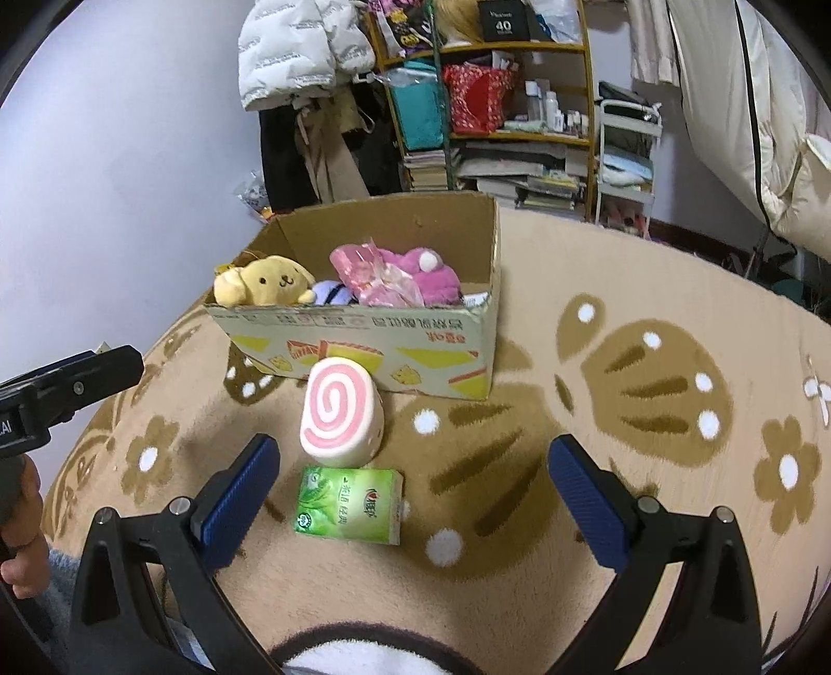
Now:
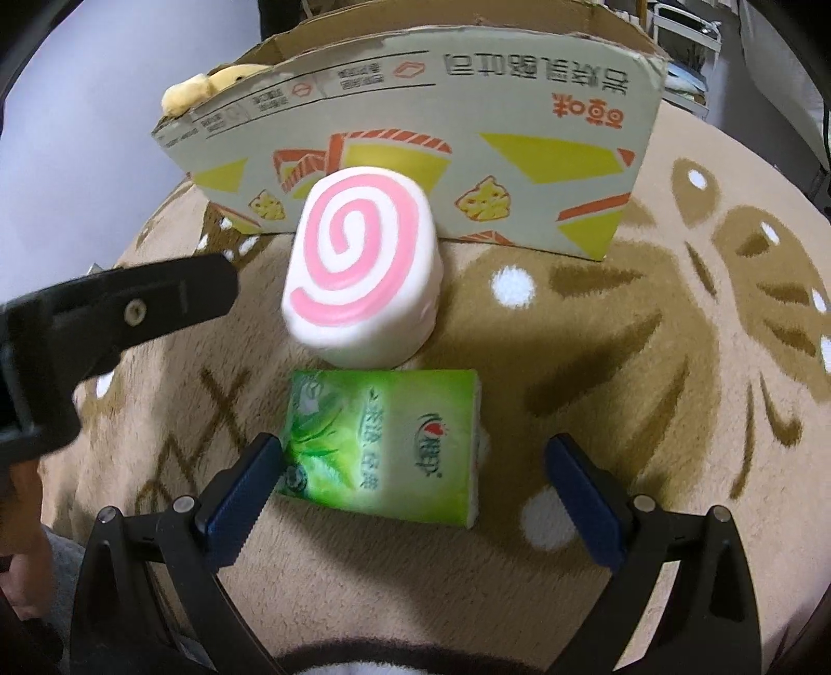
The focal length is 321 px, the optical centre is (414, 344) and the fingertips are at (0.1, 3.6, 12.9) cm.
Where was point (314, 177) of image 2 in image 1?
[311, 357]
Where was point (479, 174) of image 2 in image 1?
[400, 364]
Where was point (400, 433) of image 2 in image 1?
[357, 498]
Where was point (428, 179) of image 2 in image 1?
[373, 365]
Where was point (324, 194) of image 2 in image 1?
[318, 375]
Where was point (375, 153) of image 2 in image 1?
[344, 351]
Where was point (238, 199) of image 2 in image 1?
[262, 355]
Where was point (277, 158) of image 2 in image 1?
[289, 343]
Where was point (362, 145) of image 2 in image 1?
[337, 347]
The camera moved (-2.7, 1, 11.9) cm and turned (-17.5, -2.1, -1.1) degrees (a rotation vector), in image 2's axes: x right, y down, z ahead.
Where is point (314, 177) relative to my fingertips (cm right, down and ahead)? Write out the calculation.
In image 1: (311, 357)
Lens distortion: too large to triangulate
Estimated depth ~ 13.6 cm
Right of the camera ~ -4.9 cm
Down from the camera ~ -8.1 cm
Offset = (right, down, depth) - fingertips = (-4.9, -8.1, 13.6) - (0.1, 3.6, 12.9) = (-5.0, -11.7, 0.7) cm
Between the fingers? no
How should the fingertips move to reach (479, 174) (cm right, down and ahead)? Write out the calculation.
In image 1: (400, 364)
Lens distortion: too large to triangulate
Estimated depth ~ 11.3 cm
Right of the camera ~ 2.6 cm
Down from the camera ~ -6.8 cm
Offset = (right, down, depth) - fingertips = (2.6, -6.8, 11.3) - (0.1, 3.6, 12.9) = (2.5, -10.4, -1.6) cm
Between the fingers? no
